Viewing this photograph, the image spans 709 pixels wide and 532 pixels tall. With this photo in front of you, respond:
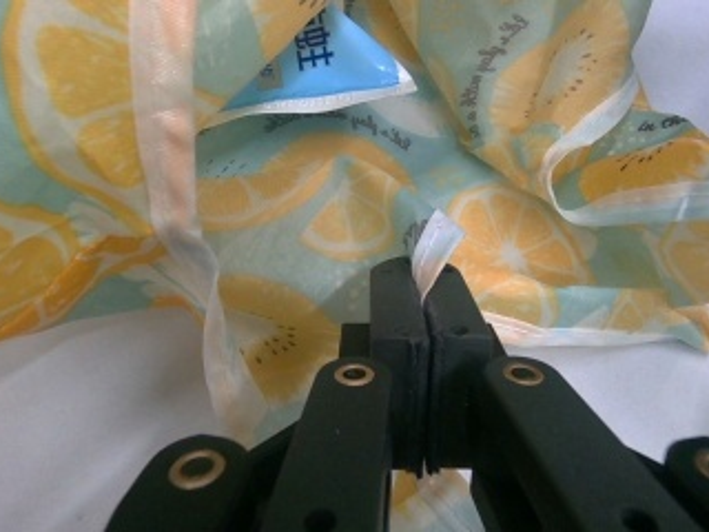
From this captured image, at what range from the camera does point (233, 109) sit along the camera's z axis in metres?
0.12

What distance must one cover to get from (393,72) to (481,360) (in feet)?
0.28

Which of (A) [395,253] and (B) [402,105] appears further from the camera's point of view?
(B) [402,105]

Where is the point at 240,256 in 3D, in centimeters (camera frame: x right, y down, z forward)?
(-2.6, -0.2, 11.1)

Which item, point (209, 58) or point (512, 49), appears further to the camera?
point (512, 49)

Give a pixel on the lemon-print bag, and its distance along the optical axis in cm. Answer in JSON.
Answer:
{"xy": [364, 211], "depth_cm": 12.3}

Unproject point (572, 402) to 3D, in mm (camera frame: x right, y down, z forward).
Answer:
(29, 18, 64)

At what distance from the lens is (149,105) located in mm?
87

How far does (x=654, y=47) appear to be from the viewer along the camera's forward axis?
8.41 inches

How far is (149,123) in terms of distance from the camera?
0.290 feet

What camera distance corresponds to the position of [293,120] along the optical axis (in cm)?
14.8

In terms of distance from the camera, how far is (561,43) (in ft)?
0.49

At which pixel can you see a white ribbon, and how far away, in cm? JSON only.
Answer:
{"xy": [435, 236], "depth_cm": 10.3}

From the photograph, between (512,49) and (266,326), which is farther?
(512,49)

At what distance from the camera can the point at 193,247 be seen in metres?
0.10

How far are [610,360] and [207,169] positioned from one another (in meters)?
0.13

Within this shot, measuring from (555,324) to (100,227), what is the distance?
0.401ft

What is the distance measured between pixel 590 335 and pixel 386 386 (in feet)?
0.34

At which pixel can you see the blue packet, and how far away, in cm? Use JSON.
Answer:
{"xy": [326, 67], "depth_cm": 12.8}

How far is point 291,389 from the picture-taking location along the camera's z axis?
105 millimetres
